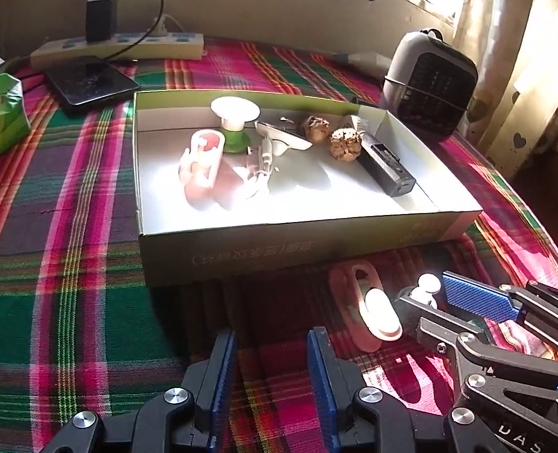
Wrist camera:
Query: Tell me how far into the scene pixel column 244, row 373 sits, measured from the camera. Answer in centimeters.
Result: Roughly 12.1 cm
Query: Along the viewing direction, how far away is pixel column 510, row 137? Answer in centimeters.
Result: Roughly 73.0 cm
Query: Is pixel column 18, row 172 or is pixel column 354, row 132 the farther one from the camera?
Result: Pixel column 354, row 132
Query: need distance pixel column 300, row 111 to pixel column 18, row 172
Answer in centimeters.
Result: Roughly 23.5 cm
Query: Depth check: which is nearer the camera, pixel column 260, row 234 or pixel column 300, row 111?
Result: Pixel column 260, row 234
